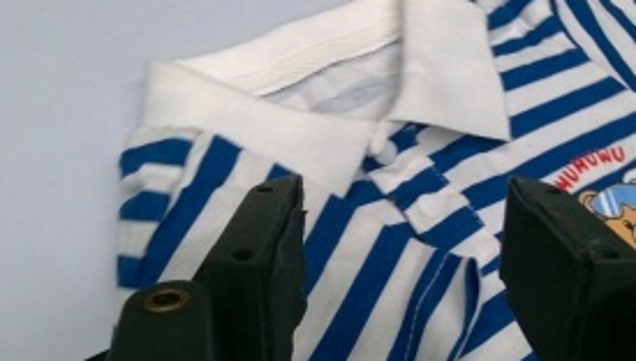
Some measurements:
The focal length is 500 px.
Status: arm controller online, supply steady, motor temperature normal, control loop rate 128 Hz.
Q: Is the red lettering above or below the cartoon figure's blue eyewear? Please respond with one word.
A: Above
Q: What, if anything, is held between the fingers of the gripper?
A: Nothing appears to be gripped; the fingers are open above the fabric.
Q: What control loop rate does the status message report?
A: 128 Hz
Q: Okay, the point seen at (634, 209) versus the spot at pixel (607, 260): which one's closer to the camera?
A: the spot at pixel (607, 260)
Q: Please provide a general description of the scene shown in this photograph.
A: A blue and white striped shirt with a white collar lies on a plain, pale surface. Part of a cartoon design with red lettering is visible at the right. Two black gripper fingers extend into the view from the bottom.
